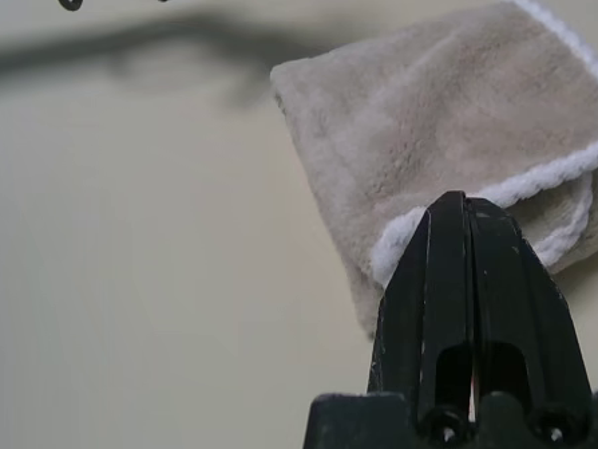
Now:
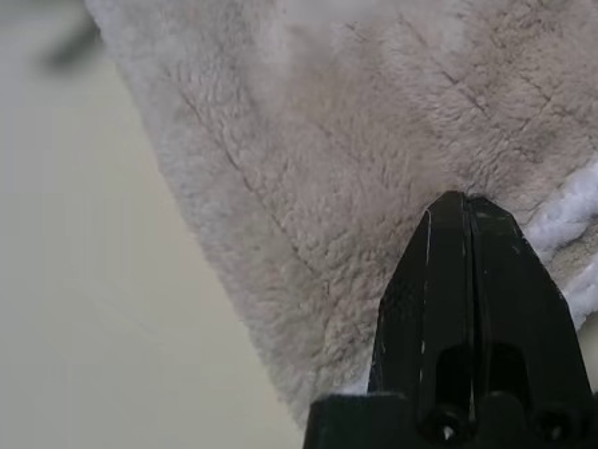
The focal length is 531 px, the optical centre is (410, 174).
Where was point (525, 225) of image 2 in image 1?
hidden
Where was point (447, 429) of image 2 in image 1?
on the gripper
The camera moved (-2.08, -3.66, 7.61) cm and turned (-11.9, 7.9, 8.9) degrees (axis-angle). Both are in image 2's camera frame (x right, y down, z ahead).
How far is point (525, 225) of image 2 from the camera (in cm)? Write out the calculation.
Match in image 1: hidden, so can't triangulate
Estimated depth: about 12.0 cm
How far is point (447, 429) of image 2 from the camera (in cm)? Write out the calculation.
Match in image 1: it moves with the camera, so can't triangulate
Estimated depth: about 6.7 cm
